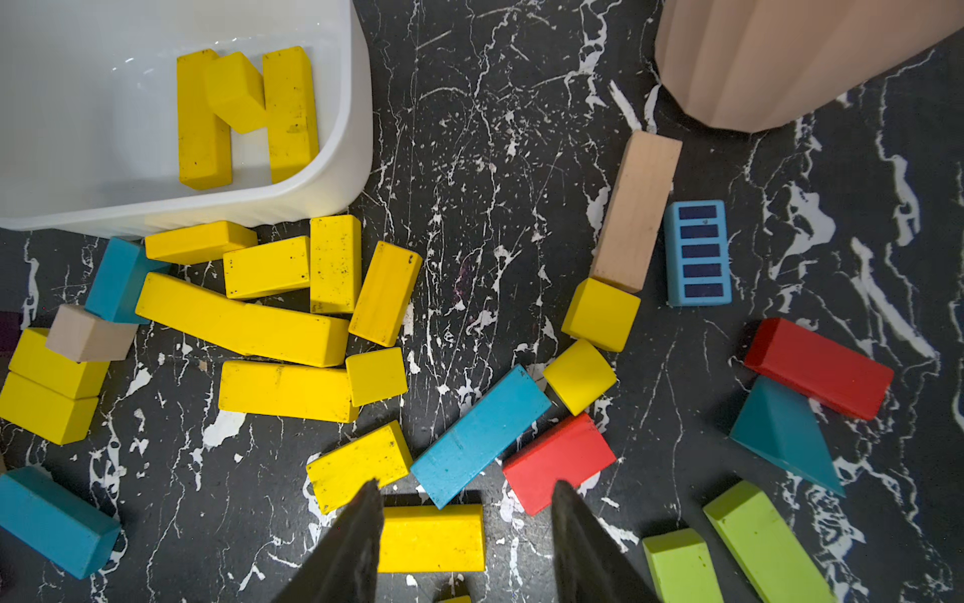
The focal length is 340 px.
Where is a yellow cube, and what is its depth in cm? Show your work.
Location: (600, 315)
Edge pixels: (590, 341), (612, 287)
Size in the image = √((612 - 590)² + (341 - 287)²) = 58 px
Actual size ≈ 3.1 cm
Depth = focal length × actual size / size in the image = 340 × 3.1 / 58 = 18.2 cm
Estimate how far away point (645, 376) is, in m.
0.209
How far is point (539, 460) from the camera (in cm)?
19.7
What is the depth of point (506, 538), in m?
0.210
